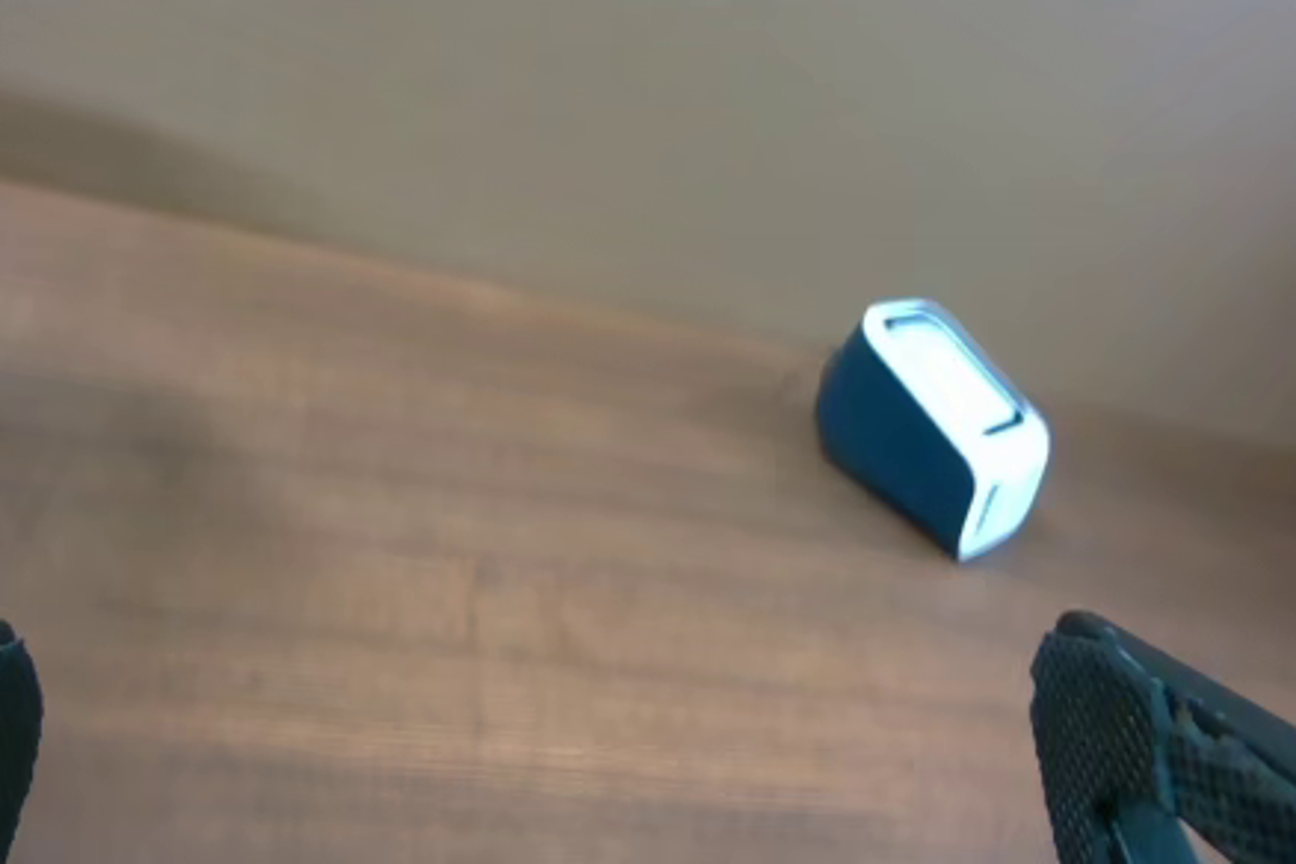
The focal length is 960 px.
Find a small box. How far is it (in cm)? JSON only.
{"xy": [936, 427], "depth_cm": 49.0}
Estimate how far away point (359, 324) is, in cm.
54.5
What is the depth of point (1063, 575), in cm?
51.8
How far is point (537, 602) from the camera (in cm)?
38.5
